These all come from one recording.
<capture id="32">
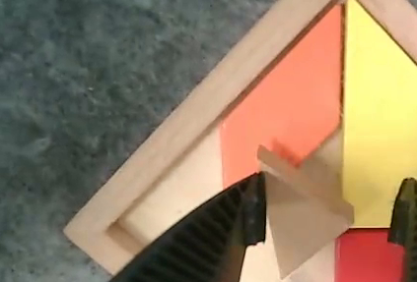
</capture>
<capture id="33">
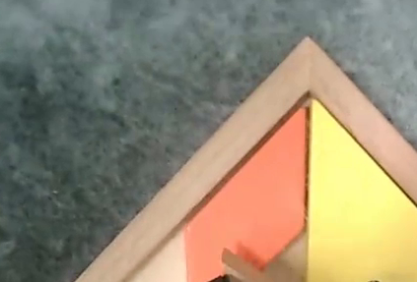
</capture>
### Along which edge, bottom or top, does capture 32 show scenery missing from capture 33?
bottom

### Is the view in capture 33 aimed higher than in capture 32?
yes

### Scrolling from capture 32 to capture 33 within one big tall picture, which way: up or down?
up

